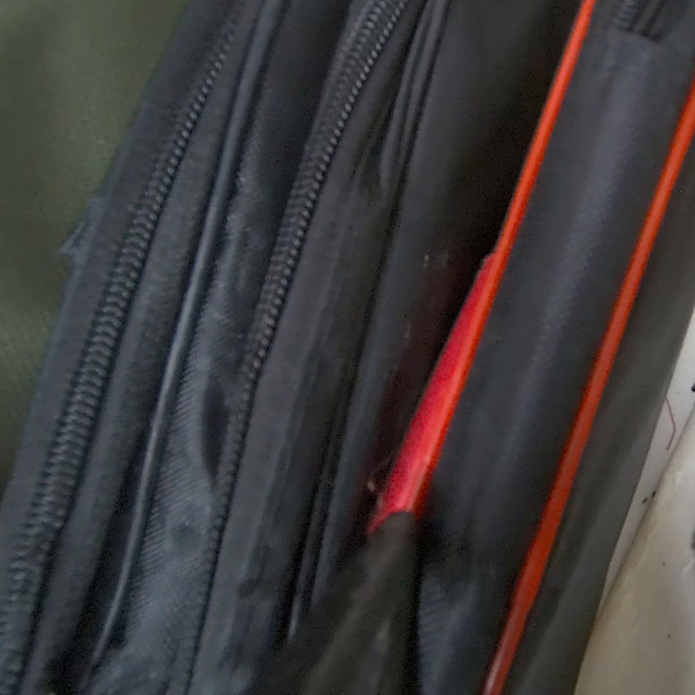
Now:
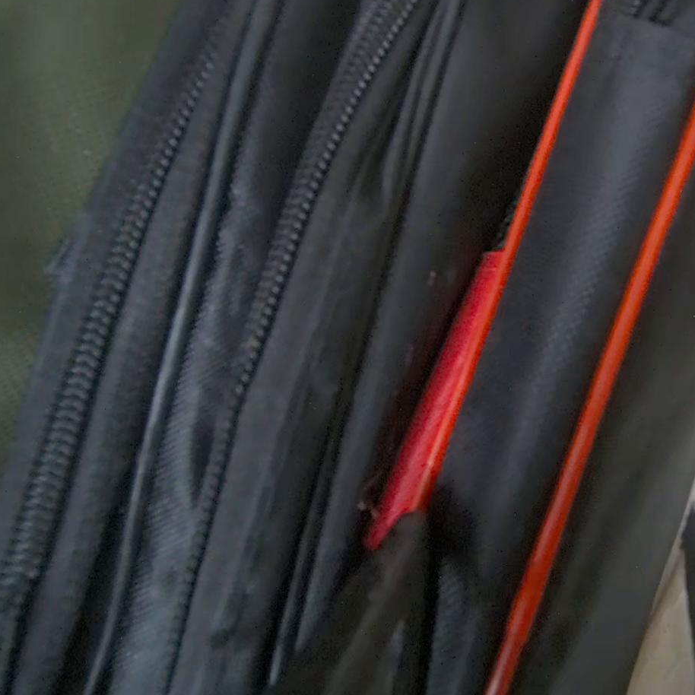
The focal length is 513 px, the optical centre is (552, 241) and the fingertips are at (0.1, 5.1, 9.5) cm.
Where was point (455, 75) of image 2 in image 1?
[441, 76]
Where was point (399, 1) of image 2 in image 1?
[388, 7]
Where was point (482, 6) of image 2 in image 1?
[463, 12]
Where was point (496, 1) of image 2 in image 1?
[474, 7]
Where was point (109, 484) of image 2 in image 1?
[127, 444]
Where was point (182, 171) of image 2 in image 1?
[195, 160]
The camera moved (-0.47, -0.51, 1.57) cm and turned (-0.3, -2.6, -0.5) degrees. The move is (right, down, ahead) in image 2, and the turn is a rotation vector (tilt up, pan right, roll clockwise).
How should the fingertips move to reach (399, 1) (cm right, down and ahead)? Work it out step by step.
Match in image 1: (388, 7)
Lens distortion: small, but non-square pixels can throw off triangulation
Depth ≈ 8.6 cm
Right of the camera ≈ -2.6 cm
Down from the camera ≈ -3.8 cm
From the fingertips = (right, down, depth) − fingertips = (-2.6, -3.8, 8.6) − (0.1, 5.1, 9.5) = (-2.7, -8.9, -0.9) cm
Between the fingers? no
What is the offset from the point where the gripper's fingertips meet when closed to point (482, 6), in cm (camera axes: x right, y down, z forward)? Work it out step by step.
Match in image 1: (463, 12)
Lens distortion: small
Without the rotation = (463, 12) rotated by (0.3, 2.6, 0.5) degrees = (489, 10)
Parallax in x = 489 − 482 = 7 px, too small to triangulate
Depth ≈ 9.0 cm
Right of the camera ≈ -1.2 cm
Down from the camera ≈ -3.8 cm
From the fingertips = (right, down, depth) − fingertips = (-1.2, -3.8, 9.0) − (0.1, 5.1, 9.5) = (-1.3, -8.9, -0.5) cm
Between the fingers? no
